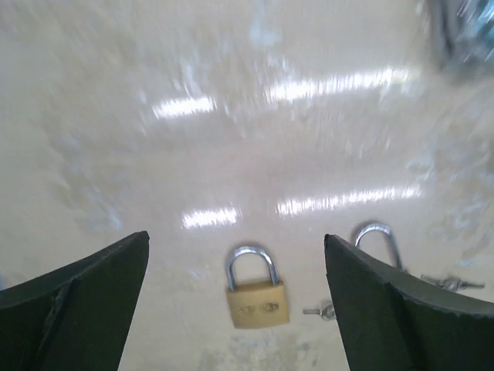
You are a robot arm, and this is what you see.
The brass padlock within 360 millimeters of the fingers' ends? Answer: yes
